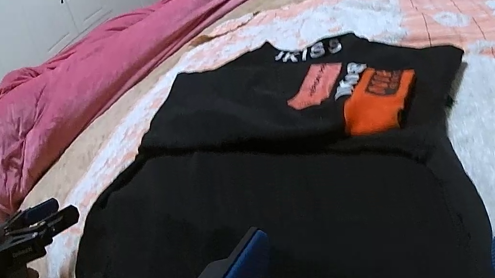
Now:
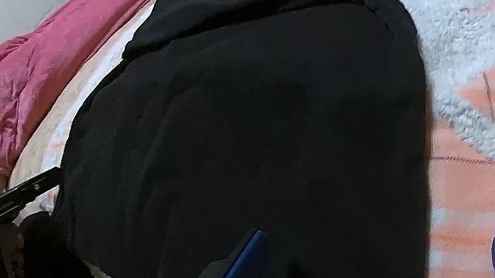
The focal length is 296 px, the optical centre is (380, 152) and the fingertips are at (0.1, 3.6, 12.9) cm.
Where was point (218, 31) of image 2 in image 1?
[252, 160]
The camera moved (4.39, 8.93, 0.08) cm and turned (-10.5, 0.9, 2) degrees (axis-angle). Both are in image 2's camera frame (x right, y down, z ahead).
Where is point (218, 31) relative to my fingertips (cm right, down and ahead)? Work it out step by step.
Match in image 1: (252, 160)
Lens distortion: too large to triangulate
Estimated depth ≈ 24.9 cm
Right of the camera ≈ -16.5 cm
Down from the camera ≈ -12.3 cm
Offset = (right, down, depth) - fingertips = (-16.5, -12.3, 24.9) - (0.1, 3.6, 12.9) = (-16.6, -15.9, 12.0) cm
Between the fingers? no
